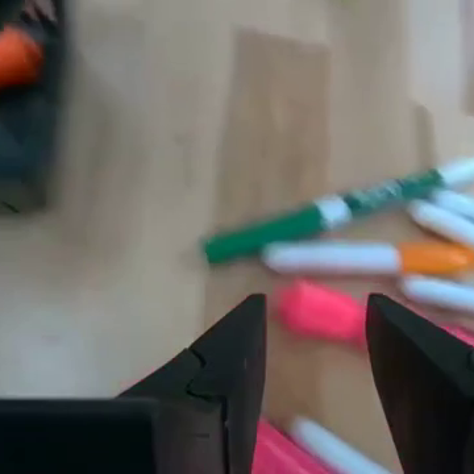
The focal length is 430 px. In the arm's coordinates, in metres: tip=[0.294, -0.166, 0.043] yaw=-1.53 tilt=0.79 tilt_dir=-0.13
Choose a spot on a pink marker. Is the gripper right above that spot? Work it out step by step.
Pink marker: at (320, 314)
Spot straight below the gripper: (286, 351)
Error right in the image ≈ 0.010 m
Error up in the image ≈ 0.011 m
Image right, in the arm's axes = (cos(yaw), sin(yaw)) = (cos(-1.53), sin(-1.53)) = (0.041, -0.999)
Image up, in the arm's axes = (-sin(yaw), cos(yaw)) = (0.999, 0.041)
Move = error right × image right + error up × image up = 0.010 × (0.041, -0.999) + 0.011 × (0.999, 0.041) = (0.011, -0.010) m
Goal = tip + move = (0.294, -0.166) + (0.011, -0.010) = (0.305, -0.176) m
Distance to move = √(0.011² + (-0.010)²) = 0.015 m
Lined up (within 0.02 m)? 0.015 < 0.02, so yes
